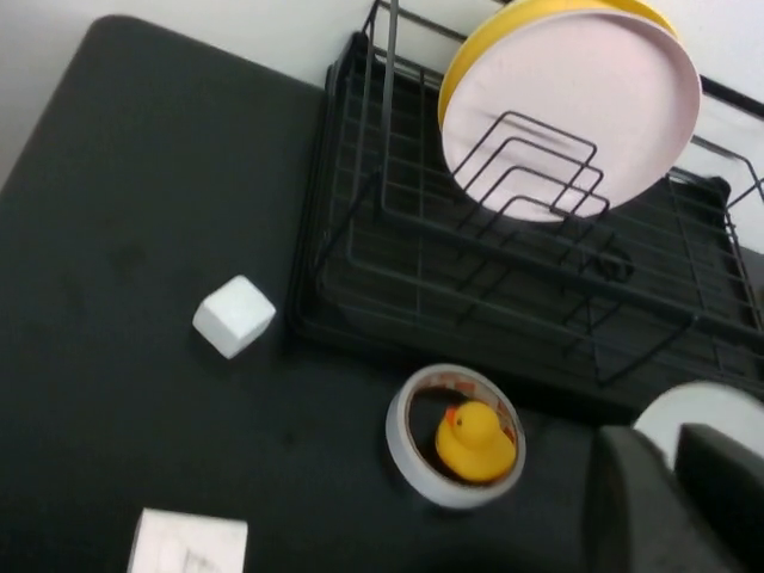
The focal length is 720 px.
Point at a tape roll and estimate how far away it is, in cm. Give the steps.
Position in the image: (433, 486)
Opposite edges: (403, 385), (508, 490)
Apparent size = √((508 - 403)² + (490 - 385)²) = 148 px
Physical size ≈ 9.5 cm
Distance from the camera = focal length · physical size / apparent size = 720 · 9.5 / 148 = 46.2 cm
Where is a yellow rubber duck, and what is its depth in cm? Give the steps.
Position in the image: (473, 447)
Opposite edges: (451, 407), (494, 479)
Apparent size = √((494 - 451)² + (479 - 407)²) = 84 px
Physical size ≈ 5.3 cm
Distance from the camera = focal length · physical size / apparent size = 720 · 5.3 / 84 = 45.4 cm
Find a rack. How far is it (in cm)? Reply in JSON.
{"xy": [590, 315], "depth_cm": 60.9}
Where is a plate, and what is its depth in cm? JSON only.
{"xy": [603, 76], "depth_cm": 57.3}
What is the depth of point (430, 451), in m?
0.48
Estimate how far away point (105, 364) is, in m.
0.43
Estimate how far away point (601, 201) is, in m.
0.64
